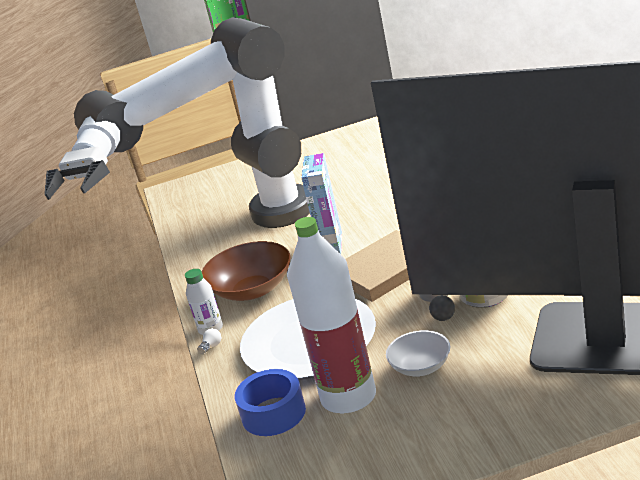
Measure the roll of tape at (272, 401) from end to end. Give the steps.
True size ≈ 9.7 cm
Edge pixels: (239, 412), (301, 392)
Size in the image = √((301 − 239)² + (412 − 392)²) = 65 px
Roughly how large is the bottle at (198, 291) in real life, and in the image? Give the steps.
True size ≈ 11.2 cm
Edge pixels: (191, 269), (210, 328)
Size in the image = √((210 − 191)² + (328 − 269)²) = 62 px
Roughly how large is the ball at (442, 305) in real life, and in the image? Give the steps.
True size ≈ 4.1 cm
Edge pixels: (442, 295), (442, 320)
Size in the image = 320 − 295 = 25 px
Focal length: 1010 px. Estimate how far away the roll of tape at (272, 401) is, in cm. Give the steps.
Distance from the camera = focal length × true size / size in the image = 1010 × 9.7 / 65 = 150.7 cm
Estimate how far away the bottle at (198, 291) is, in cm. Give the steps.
Distance from the camera = focal length × true size / size in the image = 1010 × 11.2 / 62 = 182.5 cm
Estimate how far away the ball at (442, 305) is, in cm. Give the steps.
Distance from the camera = focal length × true size / size in the image = 1010 × 4.1 / 25 = 165.6 cm
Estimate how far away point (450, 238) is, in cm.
152.5
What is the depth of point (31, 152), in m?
4.341
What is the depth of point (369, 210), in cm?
204.7
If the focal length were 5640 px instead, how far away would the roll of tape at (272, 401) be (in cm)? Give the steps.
Distance from the camera = focal length × true size / size in the image = 5640 × 9.7 / 65 = 841.7 cm
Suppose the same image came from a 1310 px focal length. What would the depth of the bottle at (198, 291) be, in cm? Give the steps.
Distance from the camera = focal length × true size / size in the image = 1310 × 11.2 / 62 = 236.6 cm
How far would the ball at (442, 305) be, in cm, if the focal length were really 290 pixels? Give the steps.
Distance from the camera = focal length × true size / size in the image = 290 × 4.1 / 25 = 47.6 cm
